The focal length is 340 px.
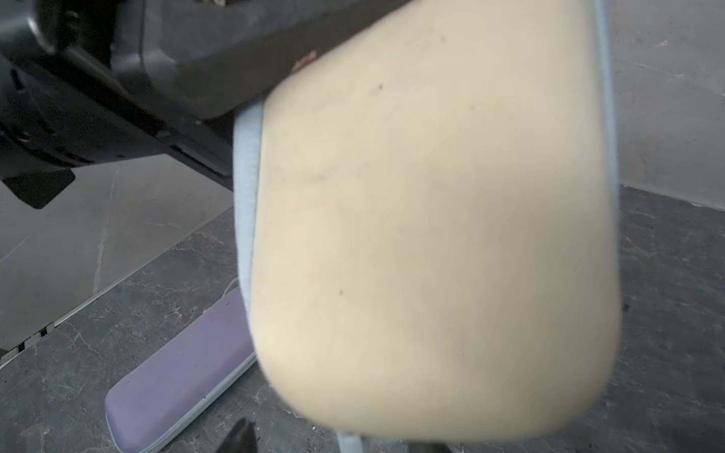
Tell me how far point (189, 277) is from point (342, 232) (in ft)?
1.481

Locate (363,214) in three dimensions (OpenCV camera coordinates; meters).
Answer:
(0.000, -0.002, 0.074)

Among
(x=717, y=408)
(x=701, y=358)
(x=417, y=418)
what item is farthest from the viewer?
(x=701, y=358)

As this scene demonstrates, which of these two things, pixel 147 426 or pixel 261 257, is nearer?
pixel 261 257

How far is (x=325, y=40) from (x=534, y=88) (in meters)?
0.049

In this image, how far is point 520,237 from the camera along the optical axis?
70 millimetres

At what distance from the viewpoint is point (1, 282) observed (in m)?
0.429

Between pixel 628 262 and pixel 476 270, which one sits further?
pixel 628 262

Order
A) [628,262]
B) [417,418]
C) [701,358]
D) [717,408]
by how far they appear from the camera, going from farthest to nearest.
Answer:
[628,262] → [701,358] → [717,408] → [417,418]

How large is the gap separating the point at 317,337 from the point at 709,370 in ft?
1.186

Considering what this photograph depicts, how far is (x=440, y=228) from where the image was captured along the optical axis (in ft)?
0.233

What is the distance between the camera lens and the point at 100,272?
509 millimetres

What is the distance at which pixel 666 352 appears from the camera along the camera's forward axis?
0.298 meters

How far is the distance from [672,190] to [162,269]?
0.663 m

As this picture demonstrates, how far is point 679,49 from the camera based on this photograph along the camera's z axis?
0.370 m

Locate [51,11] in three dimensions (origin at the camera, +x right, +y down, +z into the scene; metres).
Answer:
(-0.068, -0.044, 0.071)

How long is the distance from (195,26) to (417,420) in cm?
9.2

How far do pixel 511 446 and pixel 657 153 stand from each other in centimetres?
36.2

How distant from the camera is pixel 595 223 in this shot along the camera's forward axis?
7.2cm

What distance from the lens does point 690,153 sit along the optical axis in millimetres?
405

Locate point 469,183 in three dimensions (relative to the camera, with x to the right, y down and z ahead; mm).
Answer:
(22, -8, 72)

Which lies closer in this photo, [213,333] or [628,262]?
[213,333]

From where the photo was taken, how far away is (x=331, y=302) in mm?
69
